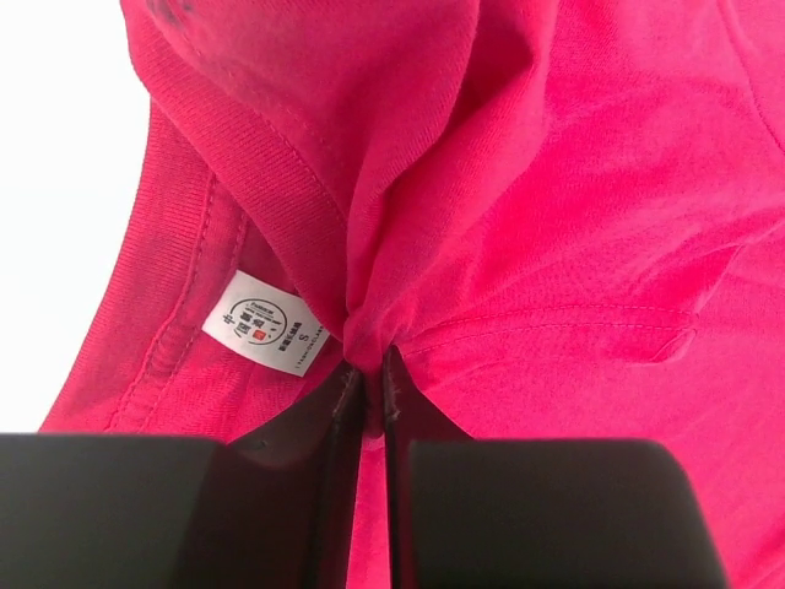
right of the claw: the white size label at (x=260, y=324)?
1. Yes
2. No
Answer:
2.
